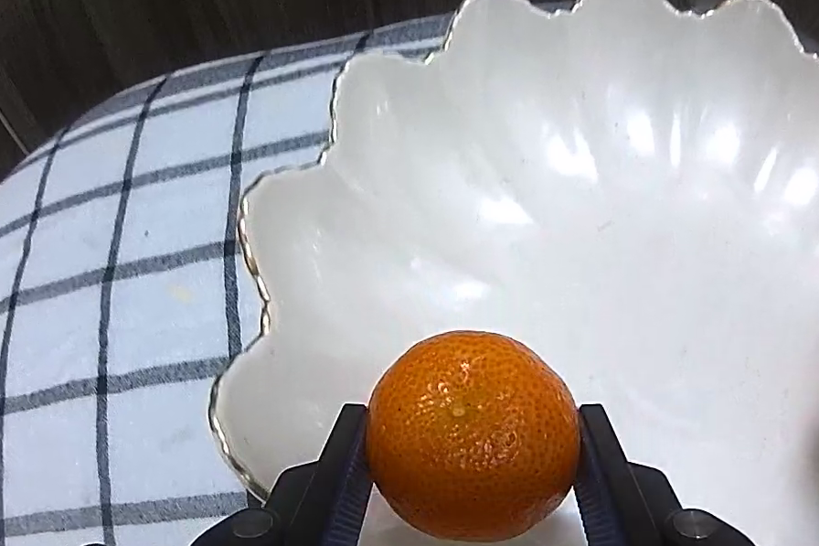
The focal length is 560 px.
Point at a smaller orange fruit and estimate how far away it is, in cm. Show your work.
Pixel: (470, 419)
Edges: (366, 436), (578, 436)
Span in the image = 578 − 366 = 212 px
Physical span ≈ 4.0 cm
Depth = focal length × physical span ÷ span in the image = 560 × 4.0 ÷ 212 = 10.6 cm
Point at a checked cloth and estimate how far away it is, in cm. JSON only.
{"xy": [74, 328], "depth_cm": 19.9}
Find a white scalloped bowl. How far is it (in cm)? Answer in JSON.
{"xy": [698, 212], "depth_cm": 22.2}
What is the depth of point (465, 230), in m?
0.21
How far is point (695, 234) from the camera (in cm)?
21.8
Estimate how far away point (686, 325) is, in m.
0.20
